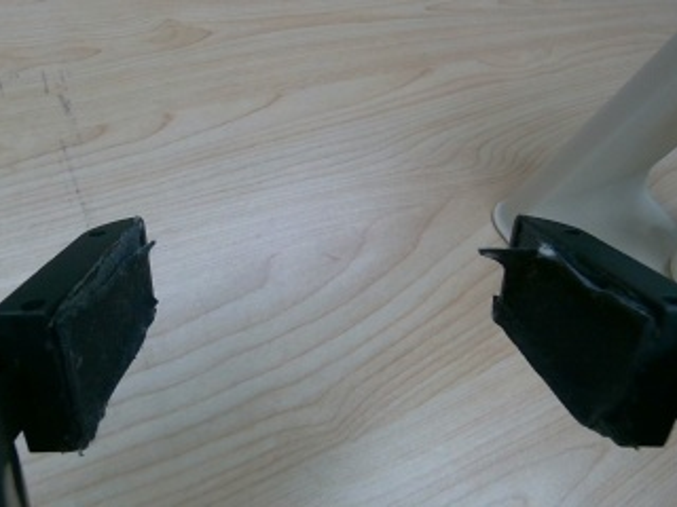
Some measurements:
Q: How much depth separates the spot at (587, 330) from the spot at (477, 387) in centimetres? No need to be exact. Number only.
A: 12
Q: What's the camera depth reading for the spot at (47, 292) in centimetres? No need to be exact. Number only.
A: 7
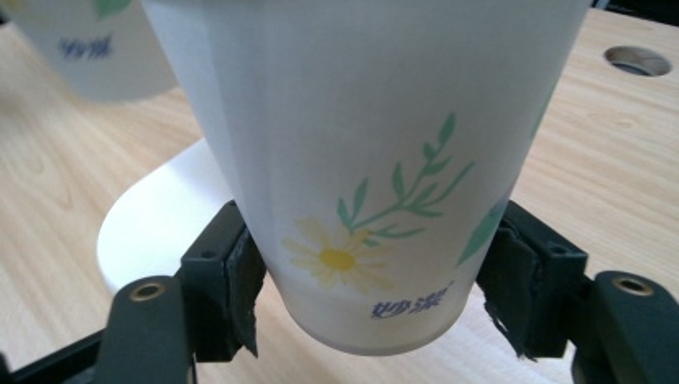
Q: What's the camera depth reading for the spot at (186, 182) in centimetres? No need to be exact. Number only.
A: 21
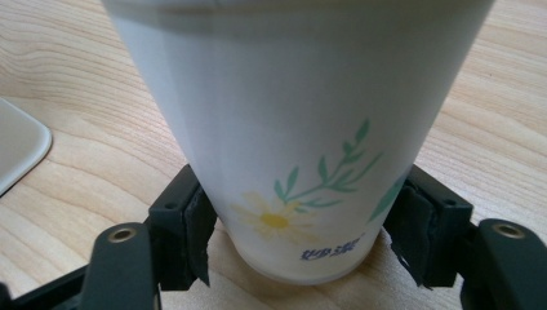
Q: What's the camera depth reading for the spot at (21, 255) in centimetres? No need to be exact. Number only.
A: 11
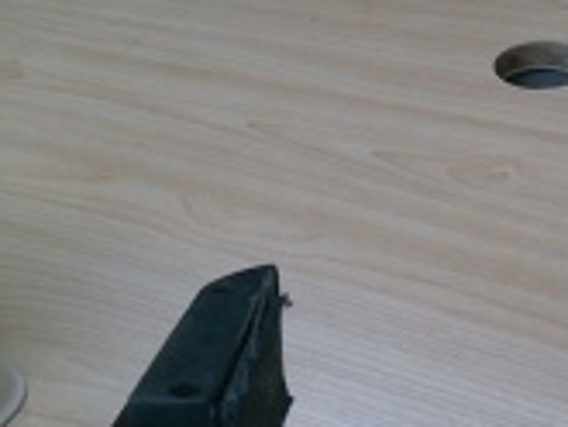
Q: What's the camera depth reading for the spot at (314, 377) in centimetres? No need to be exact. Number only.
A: 26
